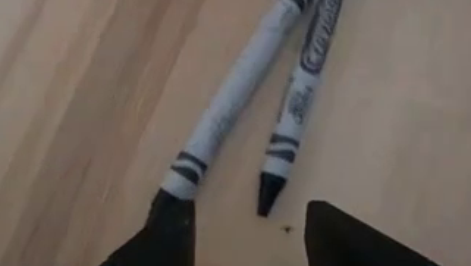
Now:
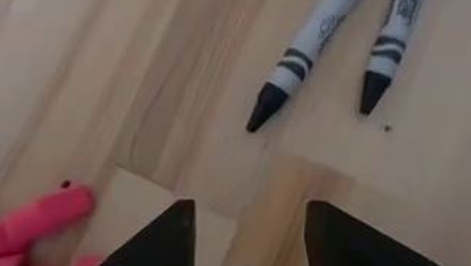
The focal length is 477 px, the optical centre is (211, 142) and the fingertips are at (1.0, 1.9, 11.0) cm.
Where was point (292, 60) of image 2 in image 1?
[185, 165]
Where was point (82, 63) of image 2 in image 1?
out of view
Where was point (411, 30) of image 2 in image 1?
[304, 126]
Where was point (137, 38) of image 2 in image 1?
[27, 141]
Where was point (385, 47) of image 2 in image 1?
[279, 147]
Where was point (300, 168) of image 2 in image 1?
out of view
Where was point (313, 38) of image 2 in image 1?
[206, 140]
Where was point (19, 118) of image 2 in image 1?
out of view
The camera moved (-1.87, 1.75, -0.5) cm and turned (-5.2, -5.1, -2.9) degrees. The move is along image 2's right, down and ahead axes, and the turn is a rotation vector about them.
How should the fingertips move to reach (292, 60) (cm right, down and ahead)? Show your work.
Same point in image 1: (185, 165)
Lens distortion: small
Corrected for the turn = (185, 165) rotated by (5.2, 5.1, 2.9) degrees = (227, 121)
Disparity in x = 227 - 292 = -65 px
Pixels from centre = 227 - 211 = 16 px
Depth = (focal length * move right - pixels from centre * move ahead) / disparity = (477 * (-1.87) - 16 * (-0.5)) / (-65) = (-891.99 - (-8)) / (-65) = -883.99 / (-65) = 13.6 cm
Right of the camera = (x - centre x) * depth / focal length = (292 - 211) * 13.6 / 477 = 2.3 cm
Down from the camera = (y - centre y) * depth / focal length = (60 - 142) * 13.6 / 477 = -2.3 cm
Offset = (right, down, depth) - fingertips = (2.3, -2.3, 13.6) - (1.0, 1.9, 11.0) = (1.3, -4.2, 2.6) cm
Is that point where the fingertips would close? no
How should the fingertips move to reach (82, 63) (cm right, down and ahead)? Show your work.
Same point in image 1: out of view, so can't triangulate
Depth by eye: about 15.2 cm
Right of the camera = (x - centre x) * depth / focal length = (82 - 211) * 15.2 / 477 = -4.1 cm
Down from the camera = (y - centre y) * depth / focal length = (63 - 142) * 15.2 / 477 = -2.5 cm
Offset = (right, down, depth) - fingertips = (-4.1, -2.5, 15.2) - (1.0, 1.9, 11.0) = (-5.1, -4.4, 4.2) cm
Is that point where the fingertips would close? no
